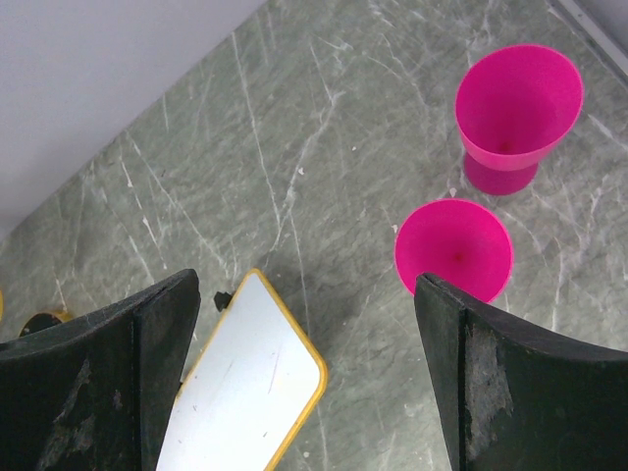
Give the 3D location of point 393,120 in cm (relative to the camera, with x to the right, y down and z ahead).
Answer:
(8.9, -13.8, 47.1)

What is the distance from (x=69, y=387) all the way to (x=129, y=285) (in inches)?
23.45

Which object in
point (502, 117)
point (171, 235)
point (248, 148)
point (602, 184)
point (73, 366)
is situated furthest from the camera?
point (171, 235)

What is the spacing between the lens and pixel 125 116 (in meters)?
0.618

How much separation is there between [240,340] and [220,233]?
166mm

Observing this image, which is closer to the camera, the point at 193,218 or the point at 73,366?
the point at 73,366

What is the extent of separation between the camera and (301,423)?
335mm

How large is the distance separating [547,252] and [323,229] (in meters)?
0.252

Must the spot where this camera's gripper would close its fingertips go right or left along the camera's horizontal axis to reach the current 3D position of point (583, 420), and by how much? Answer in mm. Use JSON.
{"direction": "right", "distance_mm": 45}

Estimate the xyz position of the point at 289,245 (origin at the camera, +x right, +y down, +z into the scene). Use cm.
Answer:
(-4.1, 1.7, 50.7)

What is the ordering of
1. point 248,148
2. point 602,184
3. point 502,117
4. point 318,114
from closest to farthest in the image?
point 502,117
point 602,184
point 318,114
point 248,148

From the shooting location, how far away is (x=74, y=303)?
646 mm

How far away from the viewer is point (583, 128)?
39.6 centimetres

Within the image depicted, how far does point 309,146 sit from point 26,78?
1.213 ft

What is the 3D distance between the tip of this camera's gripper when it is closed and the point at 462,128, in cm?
20.1

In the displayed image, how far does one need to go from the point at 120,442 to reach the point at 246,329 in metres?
0.372

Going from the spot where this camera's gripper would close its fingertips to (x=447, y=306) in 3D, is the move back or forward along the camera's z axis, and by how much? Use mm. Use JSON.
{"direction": "back", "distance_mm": 35}

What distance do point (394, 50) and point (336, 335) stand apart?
36.1 cm

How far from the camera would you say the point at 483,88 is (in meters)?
0.303

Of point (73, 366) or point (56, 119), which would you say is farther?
point (56, 119)

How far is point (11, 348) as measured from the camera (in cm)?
7.0

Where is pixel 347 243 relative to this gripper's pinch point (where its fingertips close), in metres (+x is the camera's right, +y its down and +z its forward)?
(0.036, -0.003, 0.329)

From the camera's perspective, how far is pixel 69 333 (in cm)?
8.2

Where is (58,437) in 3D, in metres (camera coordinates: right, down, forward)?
(-0.048, 0.037, 0.069)

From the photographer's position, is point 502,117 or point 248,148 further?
point 248,148

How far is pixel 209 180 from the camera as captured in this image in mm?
565

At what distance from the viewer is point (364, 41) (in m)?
0.495
